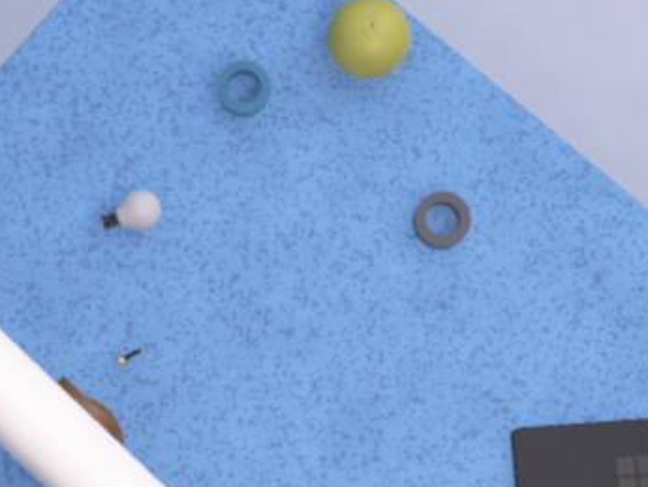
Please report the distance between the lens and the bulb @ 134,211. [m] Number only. 1.56
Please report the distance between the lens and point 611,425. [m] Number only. 1.58
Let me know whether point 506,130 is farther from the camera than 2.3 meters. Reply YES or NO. NO
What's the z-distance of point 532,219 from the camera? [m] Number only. 1.62
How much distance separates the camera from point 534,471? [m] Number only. 1.57
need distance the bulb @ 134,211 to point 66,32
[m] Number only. 0.19
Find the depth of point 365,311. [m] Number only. 1.59
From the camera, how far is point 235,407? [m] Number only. 1.57
